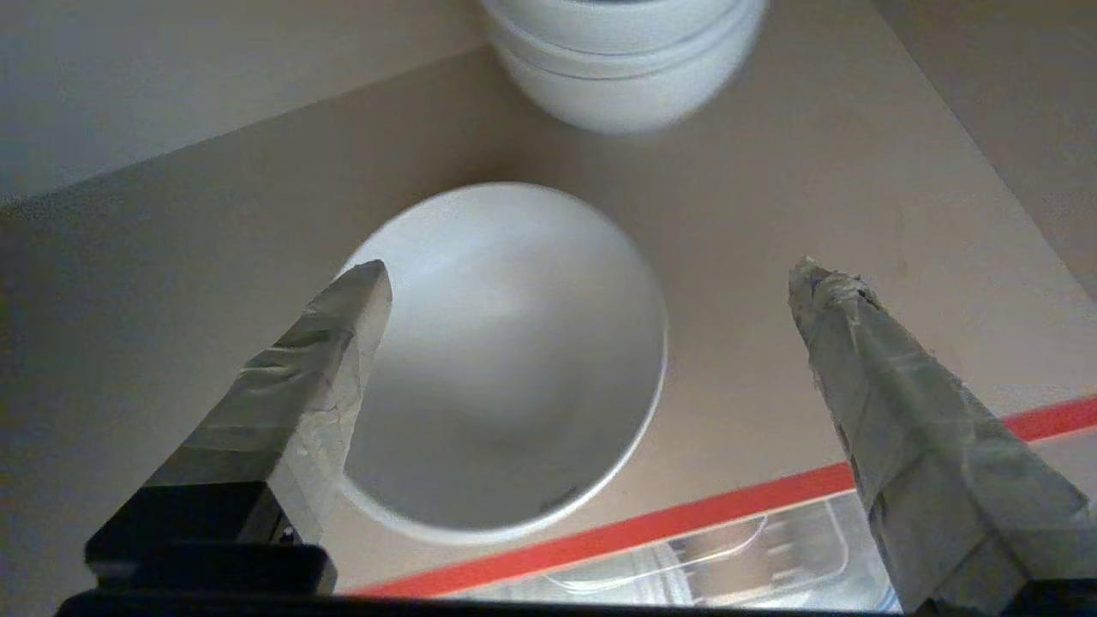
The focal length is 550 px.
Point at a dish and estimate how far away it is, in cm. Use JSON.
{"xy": [506, 360], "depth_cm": 22.1}
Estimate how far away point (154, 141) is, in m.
0.30
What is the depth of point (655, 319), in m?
0.17
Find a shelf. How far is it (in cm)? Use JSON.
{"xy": [813, 224], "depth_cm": 23.1}
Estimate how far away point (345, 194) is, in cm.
28.4
